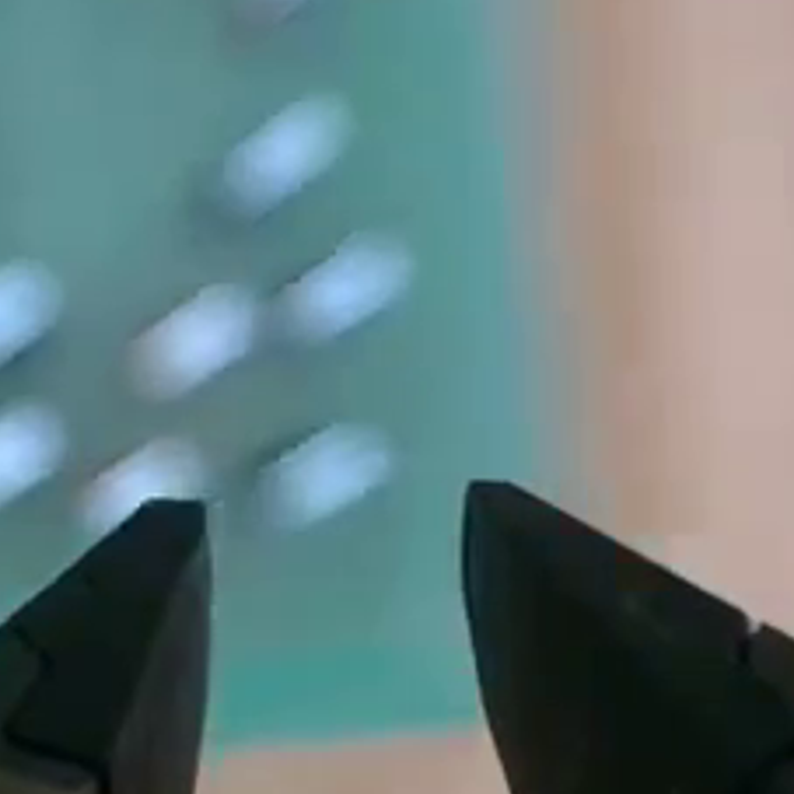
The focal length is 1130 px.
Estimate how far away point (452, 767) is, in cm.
28.2
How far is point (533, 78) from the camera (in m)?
0.308
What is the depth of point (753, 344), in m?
0.309
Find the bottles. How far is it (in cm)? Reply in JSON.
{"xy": [194, 344], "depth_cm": 24.7}
